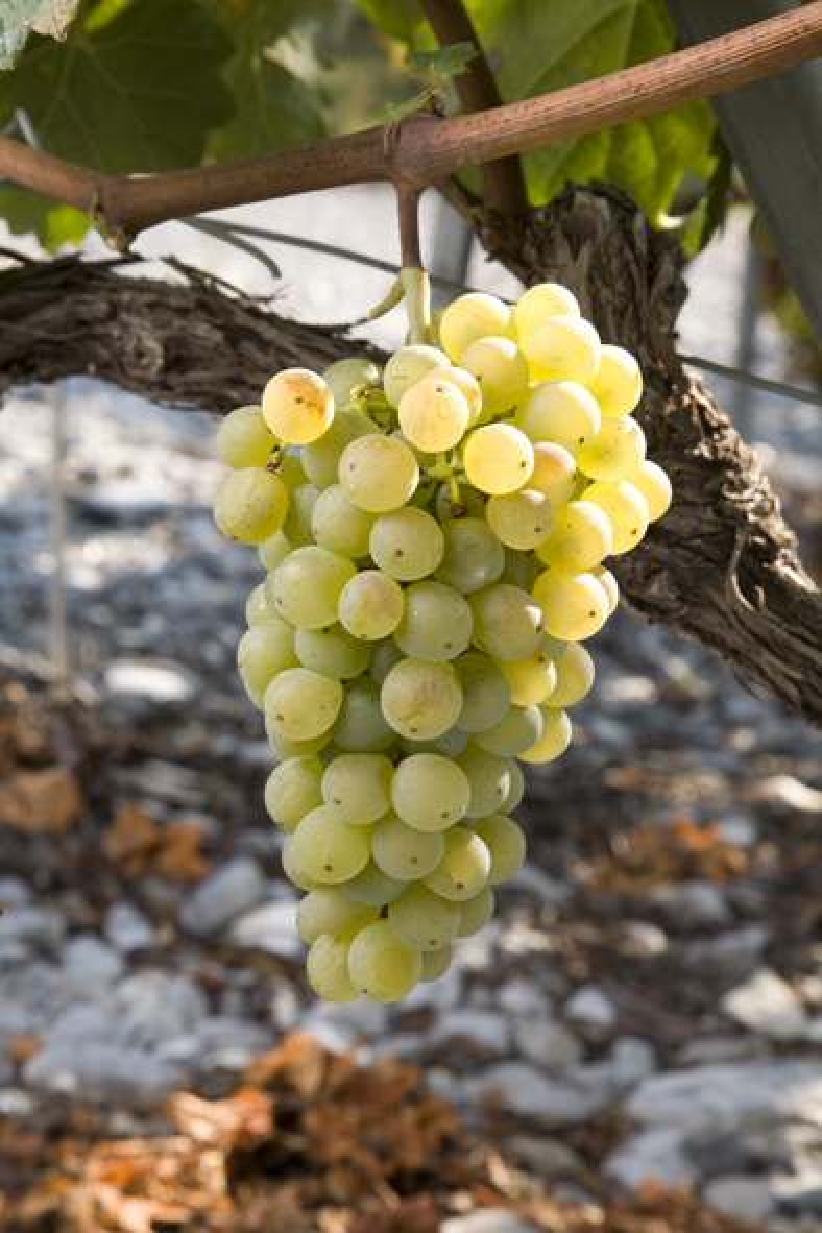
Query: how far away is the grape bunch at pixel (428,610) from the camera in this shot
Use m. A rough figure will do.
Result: about 0.37m
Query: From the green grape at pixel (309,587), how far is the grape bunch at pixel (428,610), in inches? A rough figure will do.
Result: about 1in
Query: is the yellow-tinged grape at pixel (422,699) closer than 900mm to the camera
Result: yes
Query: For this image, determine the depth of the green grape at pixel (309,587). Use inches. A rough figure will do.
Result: about 15in
